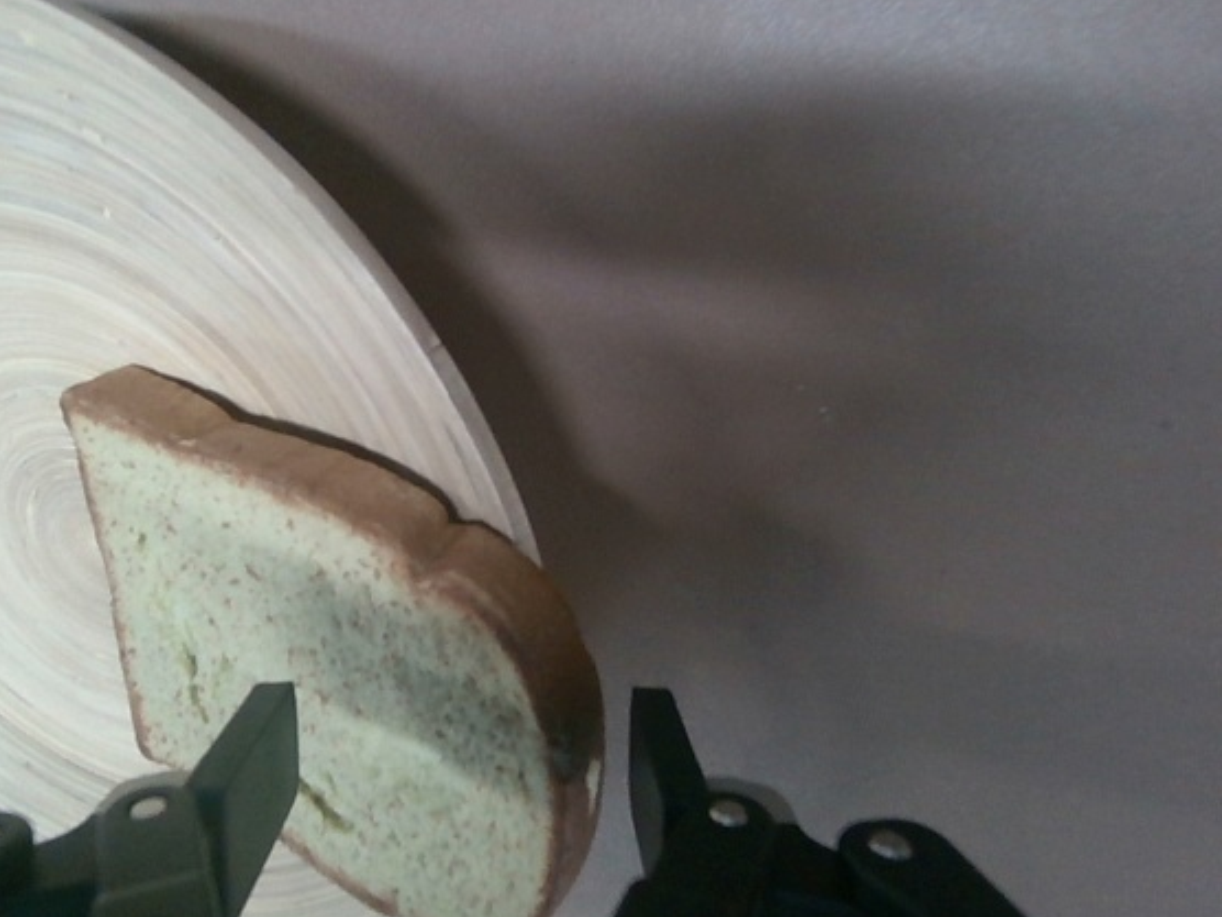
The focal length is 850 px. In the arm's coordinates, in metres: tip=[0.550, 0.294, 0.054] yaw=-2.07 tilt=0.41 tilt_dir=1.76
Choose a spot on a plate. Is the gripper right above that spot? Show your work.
Plate: pixel (47, 212)
Where the gripper would land: (468, 728)
Error right in the image ≈ -0.111 m
Error up in the image ≈ 0.091 m
Image right, in the arm's axes = (cos(yaw), sin(yaw)) = (cos(-2.07), sin(-2.07)) = (-0.479, -0.878)
Image up, in the arm's axes = (-sin(yaw), cos(yaw)) = (0.878, -0.479)
Move = error right × image right + error up × image up = -0.111 × (-0.479, -0.878) + 0.091 × (0.878, -0.479) = (0.133, 0.054) m
Goal = tip + move = (0.550, 0.294) + (0.133, 0.054) = (0.683, 0.348) m
Distance to move = √(0.133² + 0.054²) = 0.144 m
Lined up (within 0.02 m)? 0.144 ≥ 0.02, so no
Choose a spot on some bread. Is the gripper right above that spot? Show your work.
Bread: pixel (267, 553)
Where the gripper would land: (468, 728)
Error right in the image ≈ -0.047 m
Error up in the image ≈ 0.027 m
Image right, in the arm's axes = (cos(yaw), sin(yaw)) = (cos(-2.07), sin(-2.07)) = (-0.479, -0.878)
Image up, in the arm's axes = (-sin(yaw), cos(yaw)) = (0.878, -0.479)
Move = error right × image right + error up × image up = -0.047 × (-0.479, -0.878) + 0.027 × (0.878, -0.479) = (0.046, 0.028) m
Goal = tip + move = (0.550, 0.294) + (0.046, 0.028) = (0.596, 0.322) m
Distance to move = √(0.046² + 0.028²) = 0.054 m
Lined up (within 0.02 m)? 0.054 ≥ 0.02, so no
